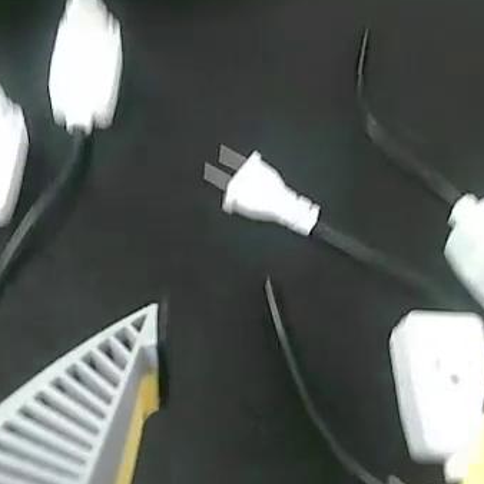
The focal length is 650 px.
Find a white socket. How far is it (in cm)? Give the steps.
Position in the image: (438, 381)
Opposite edges: (434, 311), (454, 453)
Span in the image = √((454 − 434)² + (453 − 311)²) = 143 px
Real span ≈ 4.8 cm
Distance = focal length × real span ÷ span in the image = 650 × 4.8 ÷ 143 = 21.8 cm
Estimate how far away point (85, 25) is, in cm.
29.8
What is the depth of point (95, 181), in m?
0.279
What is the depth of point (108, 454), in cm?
9.3
